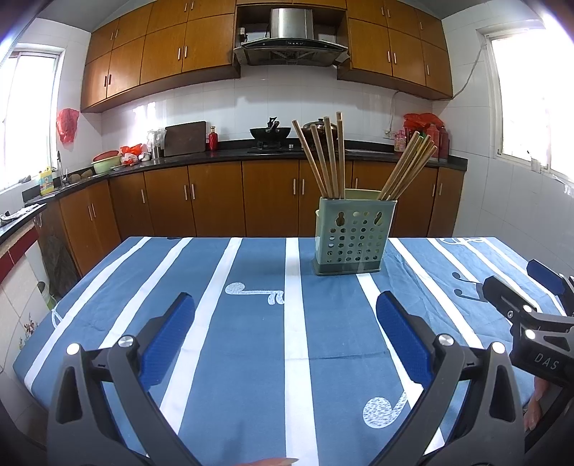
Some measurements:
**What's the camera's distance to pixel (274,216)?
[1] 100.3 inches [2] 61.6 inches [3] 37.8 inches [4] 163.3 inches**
2

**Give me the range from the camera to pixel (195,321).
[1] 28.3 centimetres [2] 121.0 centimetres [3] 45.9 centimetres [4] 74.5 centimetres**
1

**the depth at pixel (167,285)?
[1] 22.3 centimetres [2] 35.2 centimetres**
2

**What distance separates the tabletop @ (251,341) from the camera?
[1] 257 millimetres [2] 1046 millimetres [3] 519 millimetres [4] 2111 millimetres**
1

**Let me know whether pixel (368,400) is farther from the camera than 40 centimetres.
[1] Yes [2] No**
2

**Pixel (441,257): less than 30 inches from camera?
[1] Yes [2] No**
1

